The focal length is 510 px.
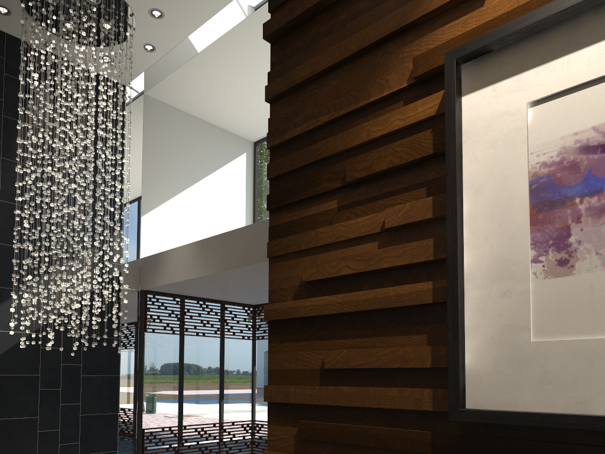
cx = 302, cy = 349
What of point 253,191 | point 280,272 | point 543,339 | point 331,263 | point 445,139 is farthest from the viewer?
point 253,191

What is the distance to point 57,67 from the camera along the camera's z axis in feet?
23.3

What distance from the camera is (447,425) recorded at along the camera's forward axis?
1089 millimetres

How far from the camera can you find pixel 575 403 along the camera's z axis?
2.91 ft

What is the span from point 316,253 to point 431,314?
0.39 metres

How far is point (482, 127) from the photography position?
1026mm

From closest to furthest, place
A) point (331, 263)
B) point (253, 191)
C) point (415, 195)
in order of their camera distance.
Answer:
point (415, 195) → point (331, 263) → point (253, 191)

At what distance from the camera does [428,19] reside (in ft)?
3.81

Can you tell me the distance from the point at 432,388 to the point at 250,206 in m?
9.04

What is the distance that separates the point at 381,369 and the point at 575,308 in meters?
0.45

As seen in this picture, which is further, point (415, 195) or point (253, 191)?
point (253, 191)

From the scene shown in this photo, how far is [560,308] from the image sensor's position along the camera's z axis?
91 centimetres

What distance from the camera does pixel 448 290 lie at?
1033 mm

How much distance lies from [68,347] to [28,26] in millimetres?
4160

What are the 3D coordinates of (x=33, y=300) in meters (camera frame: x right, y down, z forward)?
(-3.08, -0.57, 5.83)

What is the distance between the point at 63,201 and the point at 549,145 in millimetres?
6781

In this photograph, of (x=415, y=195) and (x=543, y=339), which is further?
(x=415, y=195)

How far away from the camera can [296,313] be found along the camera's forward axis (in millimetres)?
1387

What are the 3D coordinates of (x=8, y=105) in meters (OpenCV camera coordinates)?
(-3.83, -3.18, 6.64)

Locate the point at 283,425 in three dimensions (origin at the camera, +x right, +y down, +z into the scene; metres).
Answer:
(-0.05, 0.21, 1.43)

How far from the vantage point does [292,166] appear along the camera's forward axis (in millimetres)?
1435

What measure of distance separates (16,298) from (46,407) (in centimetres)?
162

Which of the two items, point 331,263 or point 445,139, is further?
point 331,263
